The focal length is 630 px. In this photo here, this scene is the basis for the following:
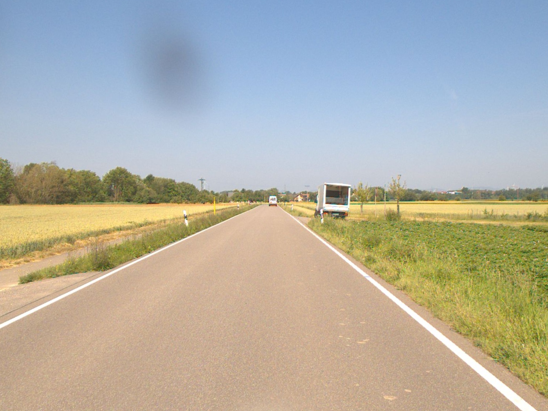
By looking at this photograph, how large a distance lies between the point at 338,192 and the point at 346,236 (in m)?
32.4

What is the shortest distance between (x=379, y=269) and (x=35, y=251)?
15.8 meters

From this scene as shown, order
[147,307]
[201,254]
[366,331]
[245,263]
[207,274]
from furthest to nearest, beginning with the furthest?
[201,254] → [245,263] → [207,274] → [147,307] → [366,331]

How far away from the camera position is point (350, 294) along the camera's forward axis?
10005 millimetres

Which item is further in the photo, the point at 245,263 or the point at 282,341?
the point at 245,263

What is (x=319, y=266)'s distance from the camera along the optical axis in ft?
46.9

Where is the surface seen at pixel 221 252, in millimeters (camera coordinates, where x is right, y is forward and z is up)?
(-1506, 18142, -1278)

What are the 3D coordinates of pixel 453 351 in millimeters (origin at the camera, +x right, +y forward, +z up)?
(1824, 6402, -1417)

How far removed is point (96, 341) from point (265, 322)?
197cm

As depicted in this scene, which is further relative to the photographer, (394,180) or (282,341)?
(394,180)

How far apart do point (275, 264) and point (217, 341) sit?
7593 millimetres

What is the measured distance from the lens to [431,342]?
6756mm

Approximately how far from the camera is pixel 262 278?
1196 cm

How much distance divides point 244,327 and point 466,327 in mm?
2605

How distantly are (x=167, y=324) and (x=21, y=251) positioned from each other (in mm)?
17241

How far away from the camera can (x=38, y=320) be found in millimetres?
8557

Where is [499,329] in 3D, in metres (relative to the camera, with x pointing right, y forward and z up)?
(2.47, 6.89, -1.30)

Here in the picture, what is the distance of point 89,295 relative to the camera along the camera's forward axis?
1063cm

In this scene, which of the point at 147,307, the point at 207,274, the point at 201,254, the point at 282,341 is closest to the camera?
the point at 282,341

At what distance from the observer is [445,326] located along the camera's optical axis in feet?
25.1

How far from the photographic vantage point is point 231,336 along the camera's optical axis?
6.95 meters

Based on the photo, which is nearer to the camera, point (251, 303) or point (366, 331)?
point (366, 331)

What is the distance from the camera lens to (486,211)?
67.3 m
